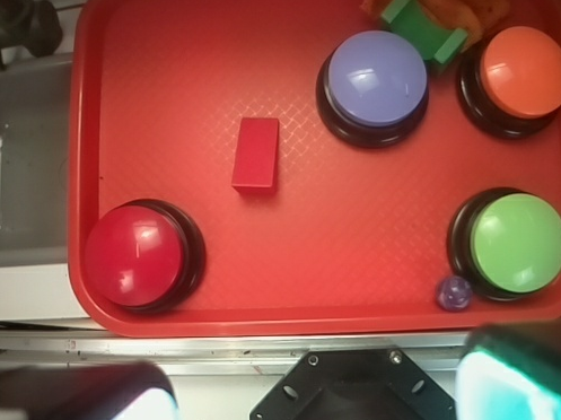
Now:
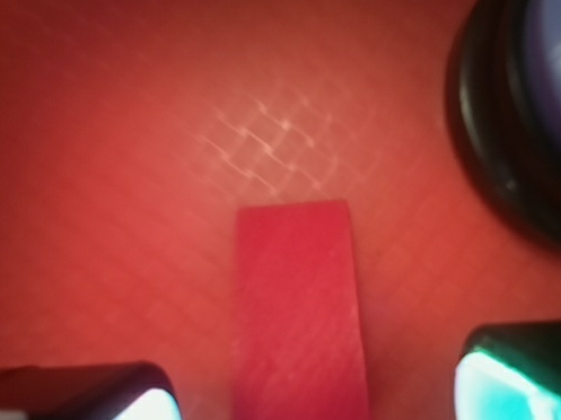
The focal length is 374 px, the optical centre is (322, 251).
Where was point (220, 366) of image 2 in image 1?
[228, 170]
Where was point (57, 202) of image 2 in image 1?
[178, 109]
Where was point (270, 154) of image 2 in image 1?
[255, 103]
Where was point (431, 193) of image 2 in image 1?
[307, 122]
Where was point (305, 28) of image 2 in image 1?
[273, 63]
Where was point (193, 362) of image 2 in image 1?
[218, 168]
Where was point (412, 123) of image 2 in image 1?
[304, 99]
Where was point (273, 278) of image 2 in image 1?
[250, 137]
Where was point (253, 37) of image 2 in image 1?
[255, 64]
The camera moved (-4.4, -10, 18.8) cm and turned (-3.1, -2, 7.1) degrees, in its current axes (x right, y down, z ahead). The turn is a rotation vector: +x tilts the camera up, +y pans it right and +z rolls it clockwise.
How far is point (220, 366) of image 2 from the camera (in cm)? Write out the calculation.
Same point in image 1: (228, 170)
Lens distortion: small
Corrected for the turn = (228, 170) rotated by (3.1, 2, -7.1) degrees = (230, 161)
Disparity in y = 161 − 366 = -205 px
Pixels from centre = 161 − 251 = -90 px
Depth = (focal length × move down − pixels from centre × move ahead) / disparity = (374 × (-10) − (-90) × 18.8) / (-205) = (-3740 − (-1692)) / (-205) = -2048 / (-205) = 10.0 cm
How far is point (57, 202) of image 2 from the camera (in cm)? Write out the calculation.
Same point in image 1: (178, 109)
Lens distortion: too large to triangulate
Estimated depth ≈ 10.0 cm
